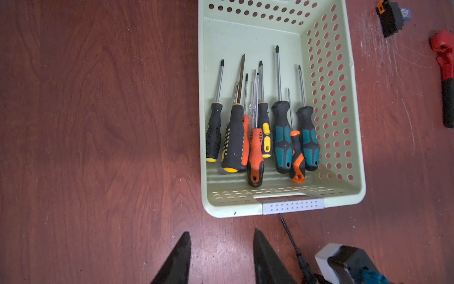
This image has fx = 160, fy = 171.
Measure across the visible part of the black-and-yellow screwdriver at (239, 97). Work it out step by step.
True span ~ 19.4 cm
Opposite edges: (231, 172), (244, 54)
Span in pixels = sqrt((244 - 231)**2 + (172 - 54)**2) = 119 px
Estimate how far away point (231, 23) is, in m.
0.28
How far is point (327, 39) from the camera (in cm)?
25.5
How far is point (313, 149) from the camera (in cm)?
25.6
